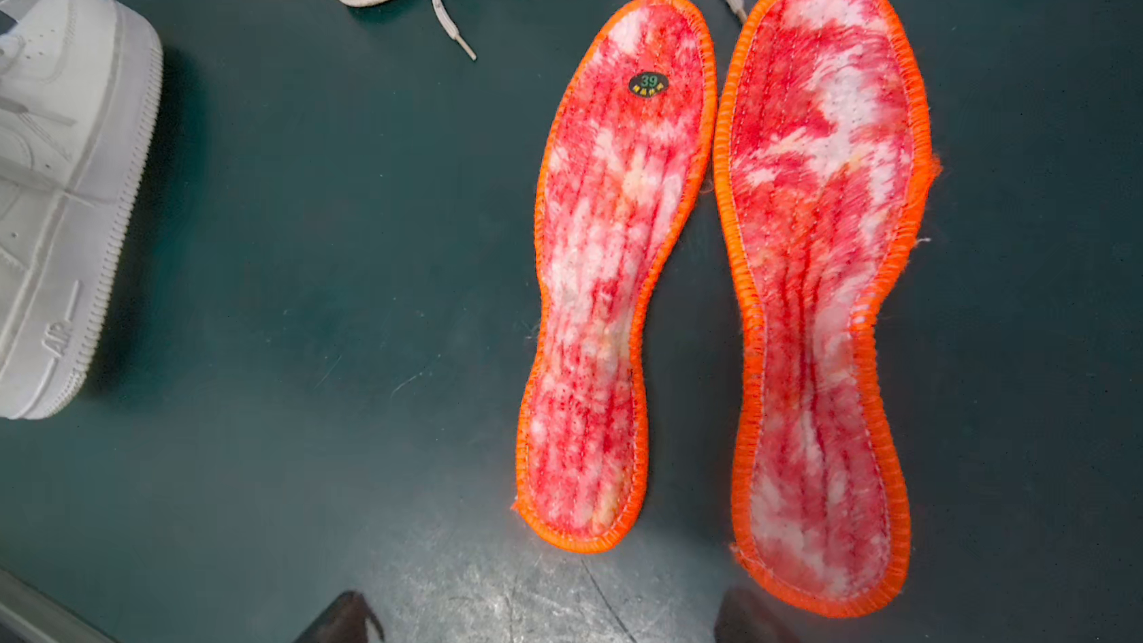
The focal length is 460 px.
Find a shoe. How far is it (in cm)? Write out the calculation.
Location: (20, 119)
Edge pixels: (15, 27), (15, 417)
Size in the image = 417 - 27 = 390 px
Physical size ≈ 22.2 cm
Depth = focal length * physical size / size in the image = 460 * 22.2 / 390 = 26.2 cm
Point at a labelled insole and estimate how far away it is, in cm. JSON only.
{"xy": [628, 150], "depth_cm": 21.1}
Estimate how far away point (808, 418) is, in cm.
17.0
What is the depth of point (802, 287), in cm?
17.5
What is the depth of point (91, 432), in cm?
31.0
